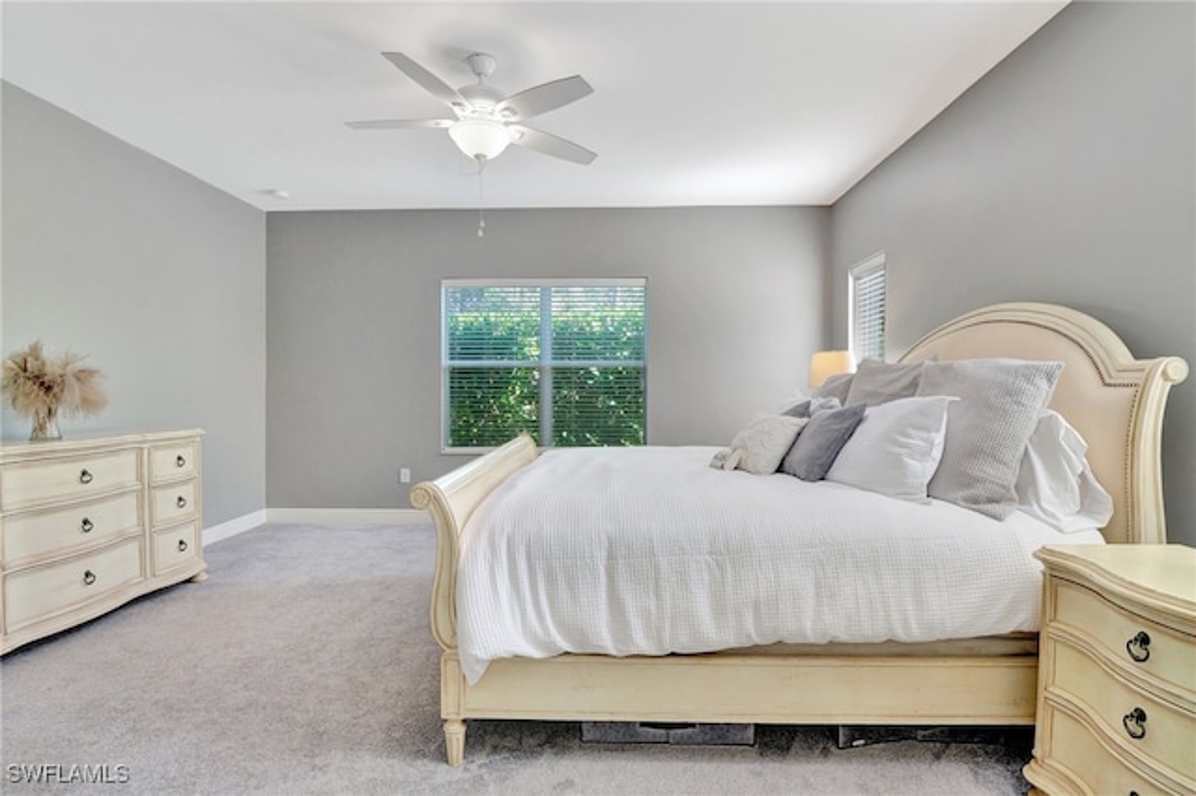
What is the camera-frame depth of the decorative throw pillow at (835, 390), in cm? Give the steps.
Opposite edges: (813, 392), (848, 392)
True span across the view ≈ 18.8 cm
Span in the image = 848 - 813 = 35 px
Focal length ≈ 550 px
Distance = focal length × true span / span in the image = 550 × 18.8 / 35 = 295.4 cm
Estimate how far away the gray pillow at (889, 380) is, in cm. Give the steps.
Opposite edges: (850, 382), (918, 385)
True span across the view ≈ 29.9 cm
Span in the image = √((918 - 850)² + (385 - 382)²) = 68 px
Distance = focal length × true span / span in the image = 550 × 29.9 / 68 = 241.8 cm
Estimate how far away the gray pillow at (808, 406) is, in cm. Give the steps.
Opposite edges: (785, 415), (837, 398)
True span across the view ≈ 26.6 cm
Span in the image = √((837 - 785)² + (415 - 398)²) = 55 px
Distance = focal length × true span / span in the image = 550 × 26.6 / 55 = 266.0 cm
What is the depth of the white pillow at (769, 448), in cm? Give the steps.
Opposite edges: (736, 468), (806, 418)
True span across the view ≈ 37.3 cm
Span in the image = √((806 - 736)² + (468 - 418)²) = 86 px
Distance = focal length × true span / span in the image = 550 × 37.3 / 86 = 238.5 cm
